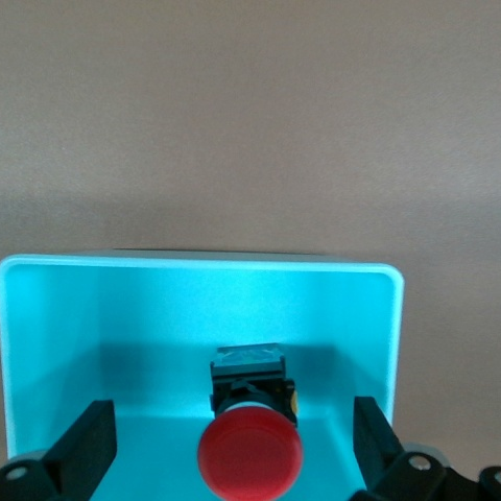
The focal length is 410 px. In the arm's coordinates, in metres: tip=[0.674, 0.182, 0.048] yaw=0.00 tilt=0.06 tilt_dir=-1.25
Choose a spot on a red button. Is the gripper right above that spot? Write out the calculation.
Red button: pixel (251, 449)
Going straight down, the gripper lands at: (236, 407)
Gap right in the picture ≈ 0.006 m
Gap up in the picture ≈ -0.002 m
Picture right, in the arm's axes = (cos(yaw), sin(yaw)) = (cos(0.00), sin(0.00)) = (1.000, 0.000)
Picture up, in the arm's axes = (-sin(yaw), cos(yaw)) = (0.000, 1.000)
Move = gap right × picture right + gap up × picture up = 0.006 × (1.000, 0.000) + (-0.002) × (0.000, 1.000) = (0.006, -0.002) m
New position = tip + move = (0.674, 0.182) + (0.006, -0.002) = (0.680, 0.180) m
Length of the move = √(0.006² + (-0.002)²) = 0.006 m
Lined up (within 0.02 m)? 0.006 < 0.02, so yes
